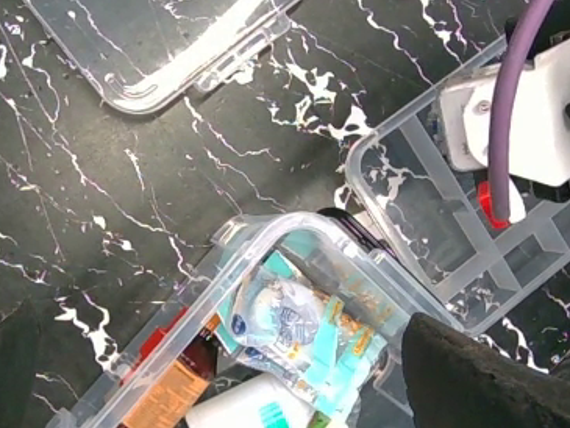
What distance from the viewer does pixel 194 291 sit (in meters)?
0.391

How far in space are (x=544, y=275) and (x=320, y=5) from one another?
240mm

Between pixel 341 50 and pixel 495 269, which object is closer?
pixel 341 50

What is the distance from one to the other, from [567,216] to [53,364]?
0.369m

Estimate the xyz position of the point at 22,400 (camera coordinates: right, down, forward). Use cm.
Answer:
(-6.0, 4.2, 13.2)

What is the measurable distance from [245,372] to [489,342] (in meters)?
0.183

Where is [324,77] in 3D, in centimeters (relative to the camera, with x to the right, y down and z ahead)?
(2.5, -9.0, 41.7)

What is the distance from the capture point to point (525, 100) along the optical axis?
0.277 m

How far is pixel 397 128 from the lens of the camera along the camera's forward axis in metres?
0.433

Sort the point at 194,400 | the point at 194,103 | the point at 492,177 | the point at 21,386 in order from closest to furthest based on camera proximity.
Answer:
the point at 21,386 < the point at 492,177 < the point at 194,400 < the point at 194,103

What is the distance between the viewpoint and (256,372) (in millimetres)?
408

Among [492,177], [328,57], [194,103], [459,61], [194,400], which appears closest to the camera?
[492,177]

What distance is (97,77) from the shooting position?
0.375m

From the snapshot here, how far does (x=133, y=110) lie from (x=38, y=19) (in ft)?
0.249

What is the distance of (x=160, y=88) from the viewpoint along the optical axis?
385 millimetres

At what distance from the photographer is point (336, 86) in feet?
1.378

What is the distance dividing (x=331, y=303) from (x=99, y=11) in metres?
0.230

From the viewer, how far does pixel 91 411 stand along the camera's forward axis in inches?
14.58

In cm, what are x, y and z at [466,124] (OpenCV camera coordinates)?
(7.9, -3.9, 28.0)

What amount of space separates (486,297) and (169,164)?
0.807 ft

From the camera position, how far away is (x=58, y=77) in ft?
1.209

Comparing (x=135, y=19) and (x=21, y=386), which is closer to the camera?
(x=21, y=386)
